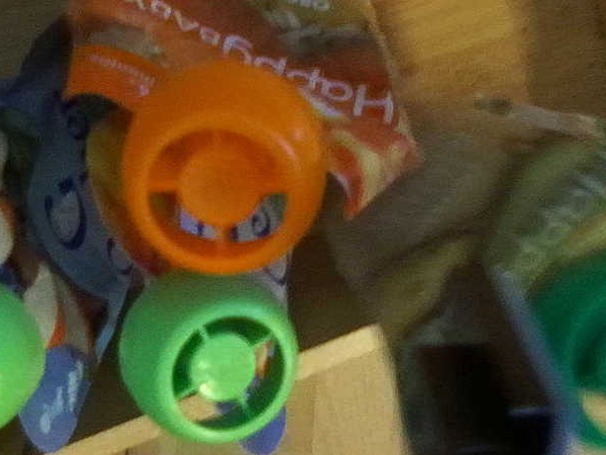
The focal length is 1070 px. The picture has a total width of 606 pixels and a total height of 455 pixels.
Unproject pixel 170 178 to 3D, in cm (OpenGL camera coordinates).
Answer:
(-2.0, 0.7, -15.9)

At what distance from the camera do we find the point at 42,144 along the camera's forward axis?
0.233 meters

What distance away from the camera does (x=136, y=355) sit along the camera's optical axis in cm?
20.1

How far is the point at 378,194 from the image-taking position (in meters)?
0.204

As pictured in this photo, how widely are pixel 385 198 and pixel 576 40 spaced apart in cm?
13.7

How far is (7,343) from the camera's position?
0.606 feet

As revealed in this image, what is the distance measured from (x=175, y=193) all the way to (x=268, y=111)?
0.064ft

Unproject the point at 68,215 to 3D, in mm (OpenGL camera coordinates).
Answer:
(-51, 2, -227)

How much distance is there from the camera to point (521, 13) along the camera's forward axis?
31.7 cm

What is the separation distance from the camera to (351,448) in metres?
0.389

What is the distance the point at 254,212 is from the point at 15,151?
0.279 ft

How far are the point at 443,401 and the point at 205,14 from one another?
0.331 feet

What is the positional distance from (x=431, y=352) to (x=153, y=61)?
74mm

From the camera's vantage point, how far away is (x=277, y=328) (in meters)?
0.203

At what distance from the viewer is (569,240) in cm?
18.5

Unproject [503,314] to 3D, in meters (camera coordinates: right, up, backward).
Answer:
(0.026, -0.011, -0.141)

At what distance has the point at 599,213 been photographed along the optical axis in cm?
18.5
